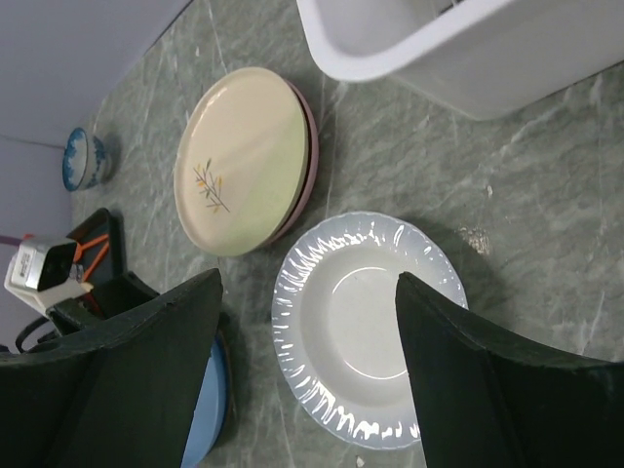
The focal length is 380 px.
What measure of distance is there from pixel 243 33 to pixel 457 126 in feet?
1.087

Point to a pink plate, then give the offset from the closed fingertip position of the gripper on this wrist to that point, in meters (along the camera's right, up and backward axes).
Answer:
(314, 159), offset (0.000, 0.089, -0.224)

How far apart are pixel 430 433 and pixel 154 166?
619mm

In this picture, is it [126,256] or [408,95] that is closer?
[408,95]

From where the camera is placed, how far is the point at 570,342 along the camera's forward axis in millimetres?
252

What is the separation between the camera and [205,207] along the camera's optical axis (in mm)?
452

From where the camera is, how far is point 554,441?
0.052 m

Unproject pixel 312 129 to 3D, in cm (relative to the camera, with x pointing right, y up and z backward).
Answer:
(-0.7, 10.0, -37.3)

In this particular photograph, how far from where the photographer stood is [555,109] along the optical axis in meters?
0.268

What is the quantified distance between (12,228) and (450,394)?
964mm

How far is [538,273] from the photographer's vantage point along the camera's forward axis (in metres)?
0.267

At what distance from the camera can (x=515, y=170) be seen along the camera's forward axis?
0.281m

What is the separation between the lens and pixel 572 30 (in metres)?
0.194

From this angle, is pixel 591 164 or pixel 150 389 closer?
pixel 150 389

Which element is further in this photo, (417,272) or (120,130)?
(120,130)

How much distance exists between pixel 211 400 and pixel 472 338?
448mm

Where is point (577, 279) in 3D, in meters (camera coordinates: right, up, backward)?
(0.172, -0.031, -0.252)

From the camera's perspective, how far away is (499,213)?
11.27 inches
